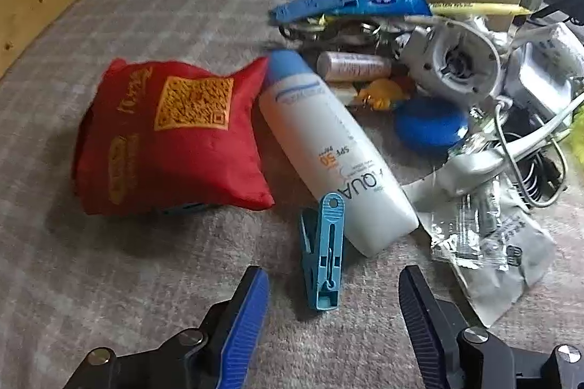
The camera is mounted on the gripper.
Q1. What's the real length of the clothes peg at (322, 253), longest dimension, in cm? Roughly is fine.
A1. 5

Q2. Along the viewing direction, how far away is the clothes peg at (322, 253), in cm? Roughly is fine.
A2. 15

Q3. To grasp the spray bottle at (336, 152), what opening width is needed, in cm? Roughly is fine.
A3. 5

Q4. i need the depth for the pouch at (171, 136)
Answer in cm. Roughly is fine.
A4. 13

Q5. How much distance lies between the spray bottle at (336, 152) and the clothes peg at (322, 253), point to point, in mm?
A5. 54

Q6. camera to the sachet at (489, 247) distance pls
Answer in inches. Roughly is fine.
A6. 7

